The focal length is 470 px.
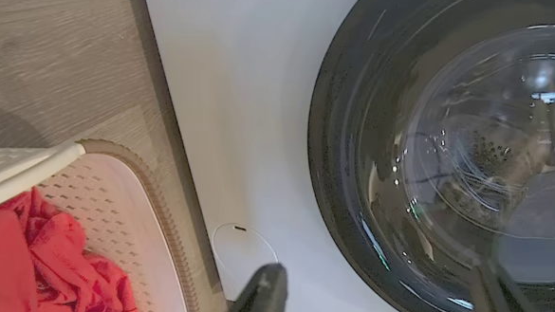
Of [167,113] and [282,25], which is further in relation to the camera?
[167,113]

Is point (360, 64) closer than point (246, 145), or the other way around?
point (360, 64)

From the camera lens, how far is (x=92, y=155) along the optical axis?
1.394 feet

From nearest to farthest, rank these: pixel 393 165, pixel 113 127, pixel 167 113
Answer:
pixel 393 165 → pixel 113 127 → pixel 167 113

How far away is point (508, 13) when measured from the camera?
39.9 centimetres

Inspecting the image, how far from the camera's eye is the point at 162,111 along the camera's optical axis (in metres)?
0.672

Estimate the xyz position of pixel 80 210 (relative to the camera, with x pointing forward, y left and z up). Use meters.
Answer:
(0.493, 0.183, -0.054)

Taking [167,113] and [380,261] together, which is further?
[167,113]

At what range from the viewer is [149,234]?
475 mm

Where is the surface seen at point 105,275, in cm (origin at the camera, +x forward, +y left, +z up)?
(50.5, 16.8, -12.1)

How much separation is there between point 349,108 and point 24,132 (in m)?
0.316

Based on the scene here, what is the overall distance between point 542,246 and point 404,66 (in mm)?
263

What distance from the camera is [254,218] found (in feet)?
2.178

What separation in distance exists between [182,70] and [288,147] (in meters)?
0.156

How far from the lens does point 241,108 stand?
0.593 metres

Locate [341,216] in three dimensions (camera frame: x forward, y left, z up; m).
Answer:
(0.540, -0.072, -0.070)

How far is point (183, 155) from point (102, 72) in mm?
166

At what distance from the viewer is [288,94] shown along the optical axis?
548 millimetres

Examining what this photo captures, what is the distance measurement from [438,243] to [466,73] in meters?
0.201

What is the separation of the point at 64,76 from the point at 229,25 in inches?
6.91

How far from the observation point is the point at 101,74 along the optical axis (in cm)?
59.1

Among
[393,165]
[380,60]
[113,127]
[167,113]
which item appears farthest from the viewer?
[167,113]

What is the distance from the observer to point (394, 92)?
473 millimetres
